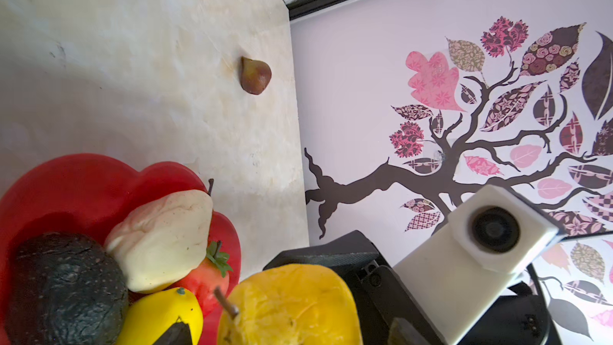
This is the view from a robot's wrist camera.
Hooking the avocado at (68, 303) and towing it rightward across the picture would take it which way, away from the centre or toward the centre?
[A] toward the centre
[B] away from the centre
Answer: [A] toward the centre
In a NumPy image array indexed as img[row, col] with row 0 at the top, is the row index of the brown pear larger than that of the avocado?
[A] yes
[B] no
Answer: [B] no
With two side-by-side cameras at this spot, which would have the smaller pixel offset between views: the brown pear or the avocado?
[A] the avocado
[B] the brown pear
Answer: [B] the brown pear
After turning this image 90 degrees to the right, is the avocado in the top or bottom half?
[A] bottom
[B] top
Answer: [B] top
